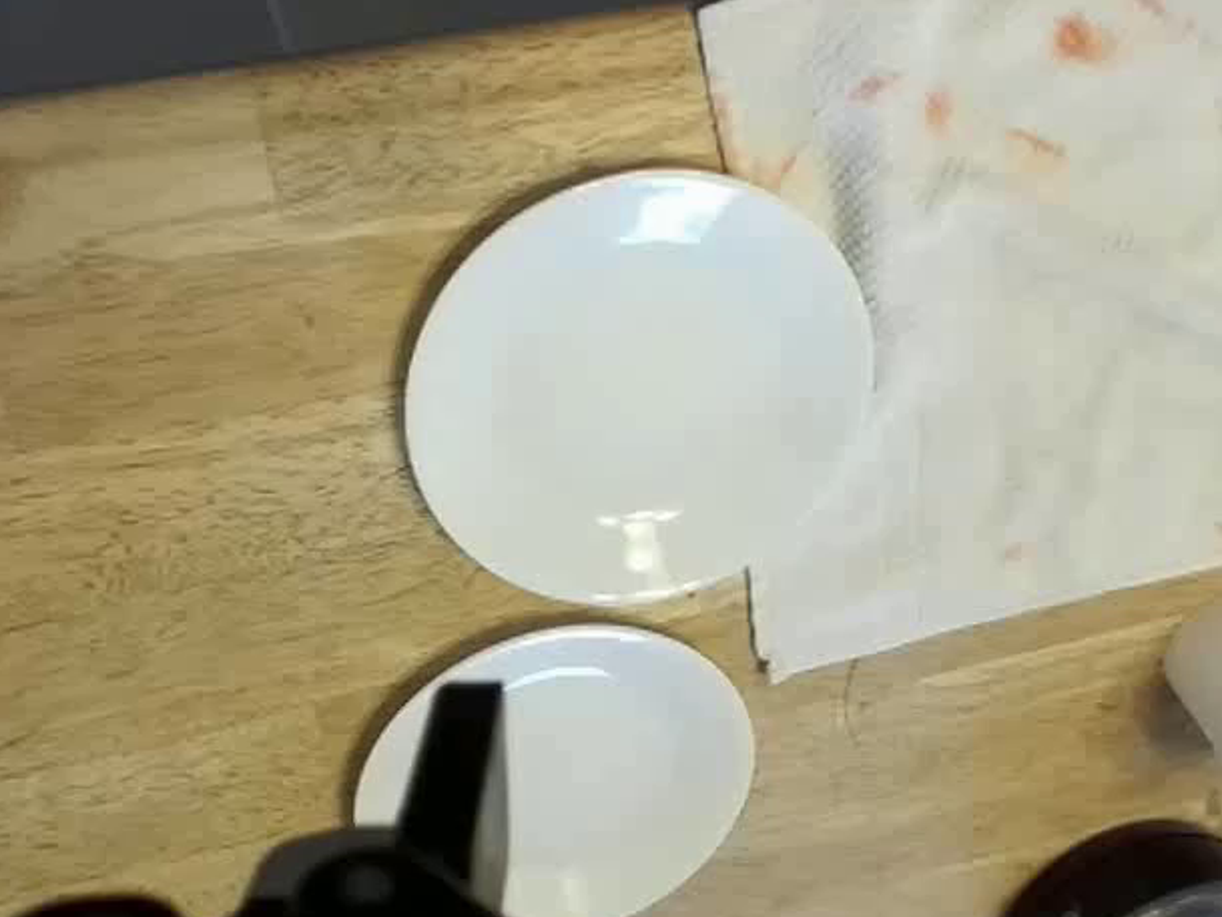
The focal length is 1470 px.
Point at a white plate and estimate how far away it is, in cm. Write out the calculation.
Position in the image: (643, 348)
Opposite edges: (505, 578), (763, 191)
Apparent size = sqrt((763 - 505)**2 + (578 - 191)**2) = 465 px
Real size ~ 16.9 cm
Depth = focal length * real size / apparent size = 1470 * 16.9 / 465 = 53.4 cm
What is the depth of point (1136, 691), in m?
0.703
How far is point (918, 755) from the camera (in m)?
0.685
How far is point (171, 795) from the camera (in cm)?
58.0
